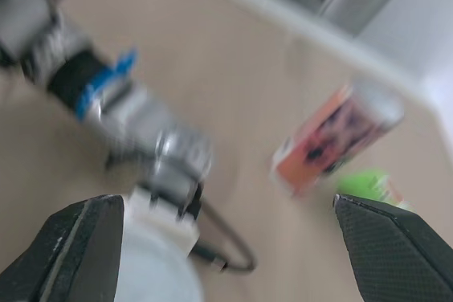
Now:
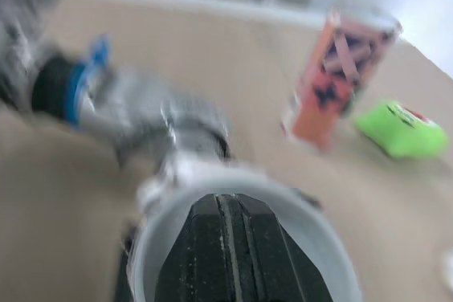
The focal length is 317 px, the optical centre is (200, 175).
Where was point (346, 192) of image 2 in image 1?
[298, 244]
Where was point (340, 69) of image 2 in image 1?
[333, 138]
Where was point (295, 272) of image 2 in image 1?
on the gripper
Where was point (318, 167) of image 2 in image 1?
[284, 211]
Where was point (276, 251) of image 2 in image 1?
on the gripper
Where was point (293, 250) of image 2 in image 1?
on the gripper
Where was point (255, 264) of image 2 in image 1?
on the gripper
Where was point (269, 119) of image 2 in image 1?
[262, 148]
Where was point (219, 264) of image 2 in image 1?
on the gripper
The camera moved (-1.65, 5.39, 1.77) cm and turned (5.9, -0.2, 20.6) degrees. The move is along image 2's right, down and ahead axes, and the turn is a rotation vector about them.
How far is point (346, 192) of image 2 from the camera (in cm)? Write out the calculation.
Same point in image 1: (298, 244)
Lens distortion: small
With the camera's turn undone = (298, 244) rotated by (-5.9, 0.2, -20.6) degrees = (326, 238)
Shift in y = 238 - 192 = 46 px
Pixels from centre = 238 - 175 = 63 px
Depth = (focal length × move down - pixels from centre × move ahead) / shift = (317 × 5.39 - 63 × 1.77) / 46 = (1708.63 - 111.51) / 46 = 1597.12 / 46 = 34.7 cm
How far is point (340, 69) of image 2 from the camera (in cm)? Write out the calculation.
Same point in image 1: (333, 138)
Lens distortion: small
With the camera's turn undone = (333, 138) rotated by (-5.9, 0.2, -20.6) degrees = (317, 126)
Shift in y = 126 - 69 = 57 px
Pixels from centre = 126 - 175 = -49 px
Depth = (focal length × move down - pixels from centre × move ahead) / shift = (317 × 5.39 - (-49) × 1.77) / 57 = (1708.63 - (-86.73)) / 57 = 1795.36 / 57 = 31.5 cm
